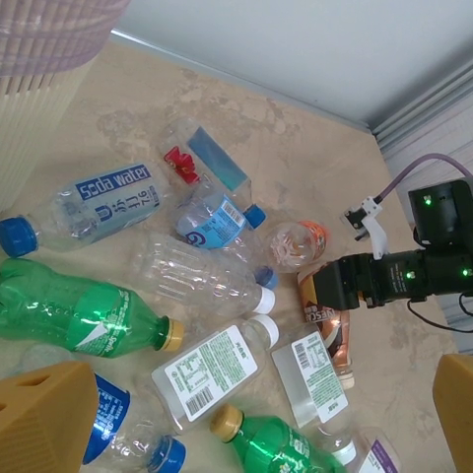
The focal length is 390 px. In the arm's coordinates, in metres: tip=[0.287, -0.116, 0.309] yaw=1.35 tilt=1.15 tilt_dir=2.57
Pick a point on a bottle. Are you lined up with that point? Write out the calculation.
Bottle: at (79, 314)
Going straight down, the gripper lands at: (25, 445)
Offset right in the image ≈ 0.002 m
Offset up in the image ≈ 0.088 m
Image right, in the arm's axes = (cos(yaw), sin(yaw)) = (cos(1.35), sin(1.35)) = (0.219, 0.976)
Image up, in the arm's axes = (-sin(yaw), cos(yaw)) = (-0.976, 0.219)
Move = offset right × image right + offset up × image up = 0.002 × (0.219, 0.976) + 0.088 × (-0.976, 0.219) = (-0.085, 0.021) m
Goal = tip + move = (0.287, -0.116) + (-0.085, 0.021) = (0.202, -0.095) m
Length of the move = √((-0.085)² + 0.021²) = 0.088 m
Lined up (within 0.02 m)? 0.088 ≥ 0.02, so no
